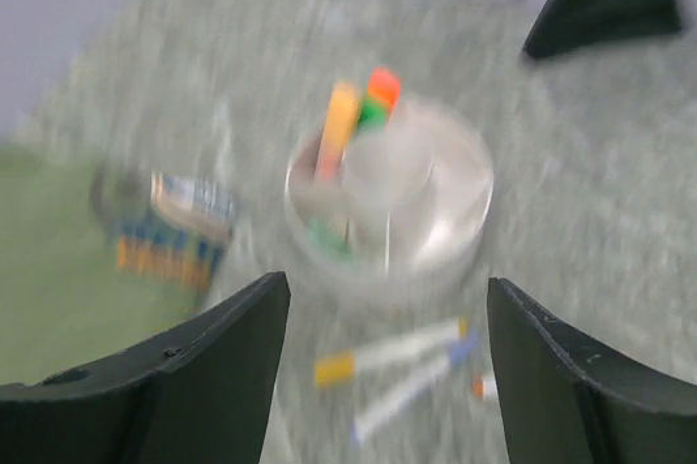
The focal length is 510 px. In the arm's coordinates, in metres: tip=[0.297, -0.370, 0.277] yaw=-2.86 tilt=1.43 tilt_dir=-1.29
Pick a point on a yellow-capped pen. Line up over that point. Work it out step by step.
Yellow-capped pen: pixel (397, 349)
Going straight down, the gripper lands at: (405, 435)
Offset right in the image ≈ -0.008 m
Offset up in the image ≈ 0.064 m
Image right, in the arm's axes = (cos(yaw), sin(yaw)) = (cos(-2.86), sin(-2.86)) = (-0.961, -0.278)
Image up, in the arm's axes = (-sin(yaw), cos(yaw)) = (0.278, -0.961)
Move = offset right × image right + offset up × image up = -0.008 × (-0.961, -0.278) + 0.064 × (0.278, -0.961) = (0.025, -0.059) m
Goal = tip + move = (0.297, -0.370) + (0.025, -0.059) = (0.322, -0.429) m
Length of the move = √(0.025² + (-0.059)²) = 0.064 m
Lined up before moving (within 0.02 m)? 0.064 ≥ 0.02, so no
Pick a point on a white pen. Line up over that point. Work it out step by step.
White pen: pixel (426, 376)
Going straight down, the gripper lands at: (405, 435)
Offset right in the image ≈ 0.015 m
Offset up in the image ≈ 0.041 m
Image right, in the arm's axes = (cos(yaw), sin(yaw)) = (cos(-2.86), sin(-2.86)) = (-0.961, -0.278)
Image up, in the arm's axes = (-sin(yaw), cos(yaw)) = (0.278, -0.961)
Move = offset right × image right + offset up × image up = 0.015 × (-0.961, -0.278) + 0.041 × (0.278, -0.961) = (-0.003, -0.044) m
Goal = tip + move = (0.297, -0.370) + (-0.003, -0.044) = (0.294, -0.414) m
Length of the move = √((-0.003)² + (-0.044)²) = 0.044 m
Lined up before moving (within 0.02 m)? 0.044 ≥ 0.02, so no
